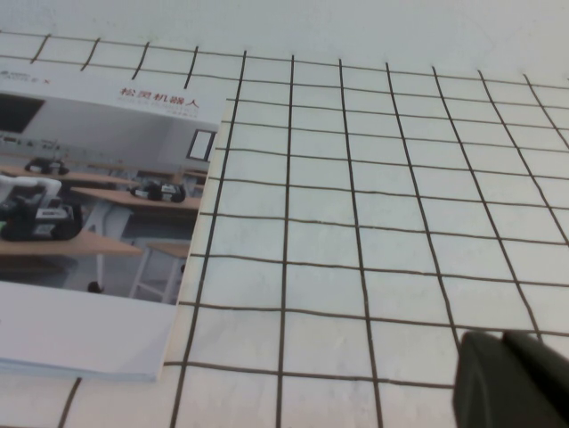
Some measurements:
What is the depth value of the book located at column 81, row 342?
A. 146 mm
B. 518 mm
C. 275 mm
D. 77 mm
C

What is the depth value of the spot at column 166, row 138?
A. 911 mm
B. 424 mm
B

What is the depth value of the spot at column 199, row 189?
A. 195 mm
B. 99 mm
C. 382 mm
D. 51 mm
C

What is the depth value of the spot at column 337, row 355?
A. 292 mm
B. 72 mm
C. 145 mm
A

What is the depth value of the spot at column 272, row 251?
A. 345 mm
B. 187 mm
A

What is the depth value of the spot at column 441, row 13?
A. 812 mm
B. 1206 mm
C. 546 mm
C

